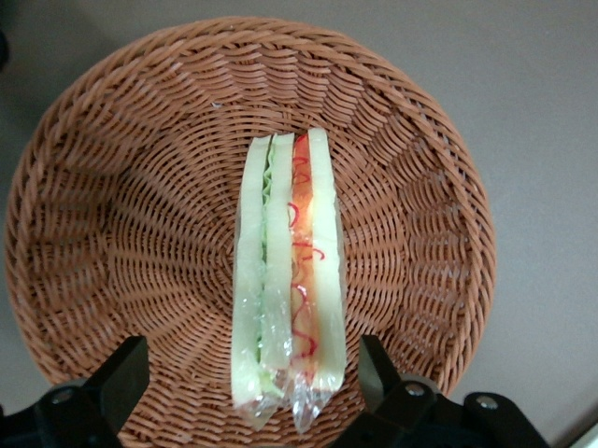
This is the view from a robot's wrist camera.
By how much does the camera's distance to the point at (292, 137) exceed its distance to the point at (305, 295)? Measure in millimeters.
60
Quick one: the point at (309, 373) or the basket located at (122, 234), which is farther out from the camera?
basket located at (122, 234)
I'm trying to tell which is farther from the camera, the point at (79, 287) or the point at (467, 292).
point at (79, 287)
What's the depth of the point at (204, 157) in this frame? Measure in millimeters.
243
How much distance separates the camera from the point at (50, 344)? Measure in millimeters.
233
